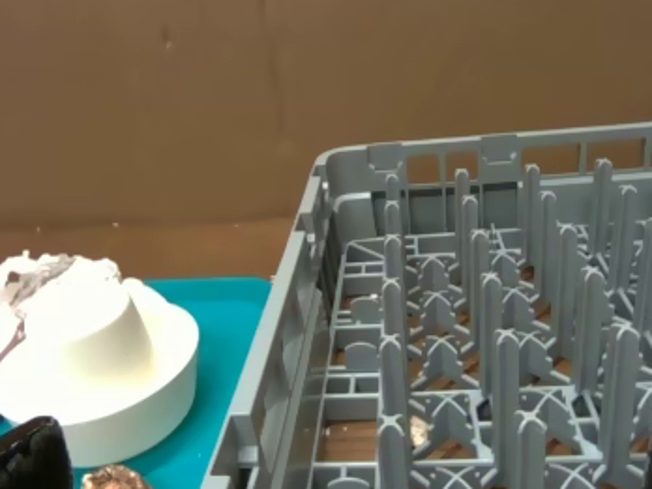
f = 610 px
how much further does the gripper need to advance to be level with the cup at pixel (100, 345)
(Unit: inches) 8 inches
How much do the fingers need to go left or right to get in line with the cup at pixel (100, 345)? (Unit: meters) Left 0.14 meters
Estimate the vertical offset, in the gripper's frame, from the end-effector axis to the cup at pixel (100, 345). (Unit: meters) Down 0.12 meters
